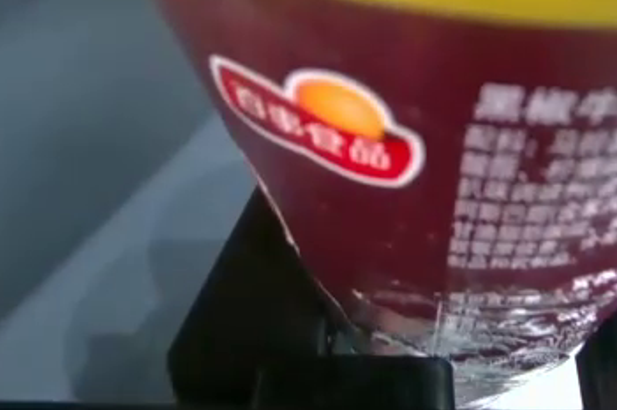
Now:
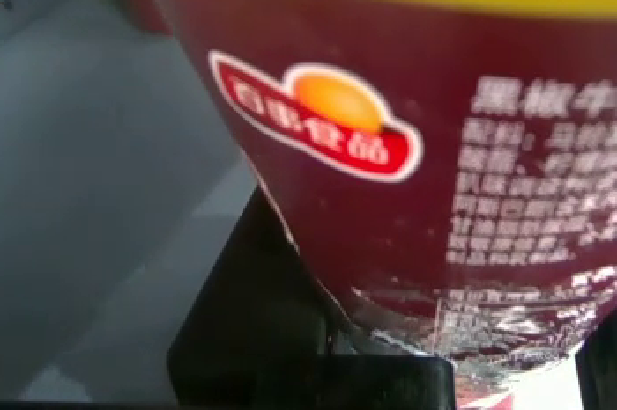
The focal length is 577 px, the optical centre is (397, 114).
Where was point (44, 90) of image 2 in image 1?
[48, 54]
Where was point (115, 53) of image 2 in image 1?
[113, 23]
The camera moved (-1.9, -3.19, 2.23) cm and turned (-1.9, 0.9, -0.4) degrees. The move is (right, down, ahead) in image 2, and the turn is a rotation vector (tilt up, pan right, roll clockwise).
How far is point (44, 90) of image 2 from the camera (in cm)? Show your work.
Match in image 1: (48, 54)
Lens distortion: small
With the camera's turn undone = (48, 54) rotated by (1.9, -0.9, 0.4) degrees = (35, 31)
Disparity in y = 31 - 90 = -59 px
Pixels from centre = 31 - 114 = -83 px
Depth = (focal length · move down - pixels from centre · move ahead) / disparity = (577 · (-3.19) - (-83) · 2.23) / (-59) = (-1840.63 - (-185.09)) / (-59) = -1655.54 / (-59) = 28.1 cm
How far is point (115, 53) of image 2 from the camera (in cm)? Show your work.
Match in image 1: (113, 23)
Lens distortion: small
With the camera's turn undone = (113, 23) rotated by (1.9, -0.9, 0.4) degrees = (101, 0)
Disparity in y = 0 - 53 = -53 px
Pixels from centre = 0 - 114 = -114 px
Depth = (focal length · move down - pixels from centre · move ahead) / disparity = (577 · (-3.19) - (-114) · 2.23) / (-53) = (-1840.63 - (-254.22)) / (-53) = -1586.41 / (-53) = 29.9 cm
